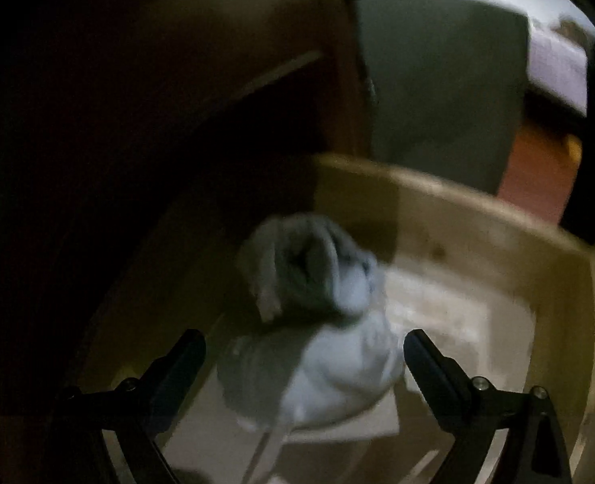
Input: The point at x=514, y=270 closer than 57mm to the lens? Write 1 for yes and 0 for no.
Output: 0
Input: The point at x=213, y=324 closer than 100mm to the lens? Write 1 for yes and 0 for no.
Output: 0
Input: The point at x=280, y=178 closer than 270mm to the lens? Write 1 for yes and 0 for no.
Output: 1
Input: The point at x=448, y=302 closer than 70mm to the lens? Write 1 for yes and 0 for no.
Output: 0
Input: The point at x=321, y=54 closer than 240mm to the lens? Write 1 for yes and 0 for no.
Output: 1
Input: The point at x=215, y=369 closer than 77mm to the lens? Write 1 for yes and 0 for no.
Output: 0
